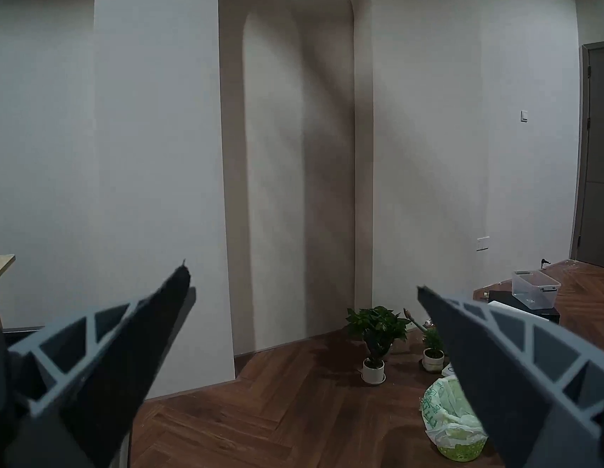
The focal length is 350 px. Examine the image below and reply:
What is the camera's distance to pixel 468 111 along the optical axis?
6.522ft

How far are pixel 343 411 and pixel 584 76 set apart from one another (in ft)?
12.124

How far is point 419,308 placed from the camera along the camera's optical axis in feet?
6.902

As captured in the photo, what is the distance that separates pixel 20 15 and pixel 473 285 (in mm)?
2909

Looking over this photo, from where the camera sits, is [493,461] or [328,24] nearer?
[493,461]

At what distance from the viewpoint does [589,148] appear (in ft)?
9.489

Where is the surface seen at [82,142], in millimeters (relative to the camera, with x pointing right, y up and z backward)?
(-945, 380, -1378)

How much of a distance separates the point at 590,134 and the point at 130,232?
390.1 centimetres

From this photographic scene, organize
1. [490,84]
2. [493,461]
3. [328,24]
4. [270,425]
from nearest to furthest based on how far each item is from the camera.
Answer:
1. [493,461]
2. [270,425]
3. [328,24]
4. [490,84]

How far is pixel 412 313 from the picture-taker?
2087 millimetres

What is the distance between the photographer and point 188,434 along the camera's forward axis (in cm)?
132.1

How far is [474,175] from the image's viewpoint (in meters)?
2.099

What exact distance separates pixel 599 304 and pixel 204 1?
3.127m

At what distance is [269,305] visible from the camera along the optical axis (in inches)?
75.14

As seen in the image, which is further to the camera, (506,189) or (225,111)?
(506,189)

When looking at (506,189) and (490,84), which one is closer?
(490,84)

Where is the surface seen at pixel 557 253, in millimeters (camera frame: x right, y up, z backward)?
(2465, -231, -3074)

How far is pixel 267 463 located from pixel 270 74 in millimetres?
1679

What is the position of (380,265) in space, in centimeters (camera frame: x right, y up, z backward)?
(43.2, -18.2, -191.2)

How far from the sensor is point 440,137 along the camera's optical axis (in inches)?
75.98

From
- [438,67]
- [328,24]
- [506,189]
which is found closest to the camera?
[328,24]

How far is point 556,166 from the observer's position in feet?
9.292

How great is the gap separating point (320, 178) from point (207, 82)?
786 mm
